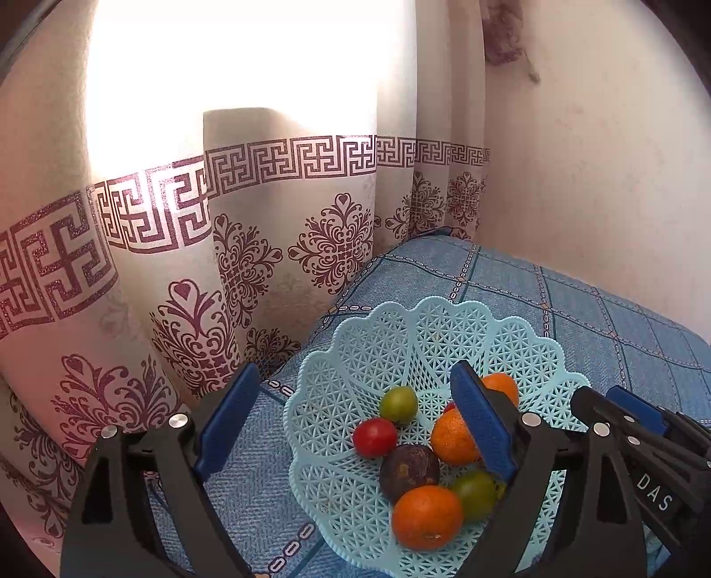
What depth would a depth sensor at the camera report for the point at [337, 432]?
approximately 16 centimeters
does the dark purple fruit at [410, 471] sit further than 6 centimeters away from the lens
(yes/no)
yes
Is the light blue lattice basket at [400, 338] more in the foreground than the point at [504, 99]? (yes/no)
yes
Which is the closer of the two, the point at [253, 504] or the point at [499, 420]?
the point at [499, 420]
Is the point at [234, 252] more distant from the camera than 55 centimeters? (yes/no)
no
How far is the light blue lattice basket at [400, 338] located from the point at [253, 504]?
approximately 17 centimeters
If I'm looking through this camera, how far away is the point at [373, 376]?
approximately 21 centimeters
